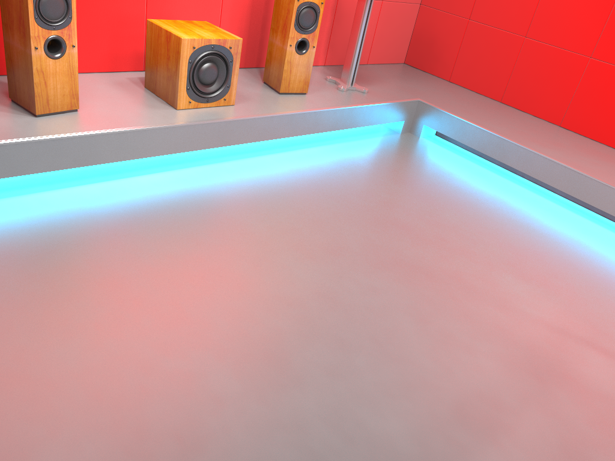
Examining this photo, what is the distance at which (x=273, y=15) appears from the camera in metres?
3.20

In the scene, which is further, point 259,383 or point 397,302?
point 397,302

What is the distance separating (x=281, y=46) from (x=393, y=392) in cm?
224

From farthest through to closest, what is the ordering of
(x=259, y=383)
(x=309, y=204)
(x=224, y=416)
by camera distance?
(x=309, y=204), (x=259, y=383), (x=224, y=416)

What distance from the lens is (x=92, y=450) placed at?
132 cm

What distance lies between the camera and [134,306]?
5.86ft

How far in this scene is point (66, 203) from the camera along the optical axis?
225cm

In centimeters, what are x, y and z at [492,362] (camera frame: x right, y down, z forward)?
(66, 47, 189)

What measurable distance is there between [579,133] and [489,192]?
1126 millimetres

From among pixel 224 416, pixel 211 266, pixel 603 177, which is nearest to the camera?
pixel 224 416

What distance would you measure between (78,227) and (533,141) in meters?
2.77

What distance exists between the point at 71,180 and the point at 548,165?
8.73ft

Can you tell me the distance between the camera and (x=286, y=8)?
10.1 ft

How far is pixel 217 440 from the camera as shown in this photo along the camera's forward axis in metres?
1.41

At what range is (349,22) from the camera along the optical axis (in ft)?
13.3

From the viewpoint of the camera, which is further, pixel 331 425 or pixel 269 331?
pixel 269 331

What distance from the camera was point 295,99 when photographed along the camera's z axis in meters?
3.25

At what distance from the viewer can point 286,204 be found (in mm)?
2602

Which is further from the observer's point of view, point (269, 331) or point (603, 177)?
point (603, 177)

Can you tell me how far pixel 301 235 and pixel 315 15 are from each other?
147 centimetres

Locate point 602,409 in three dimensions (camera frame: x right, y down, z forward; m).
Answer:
(0.99, 0.60, 1.79)

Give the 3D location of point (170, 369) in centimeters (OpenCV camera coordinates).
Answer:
(-41, 41, 159)

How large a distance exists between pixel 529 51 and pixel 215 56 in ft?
8.13
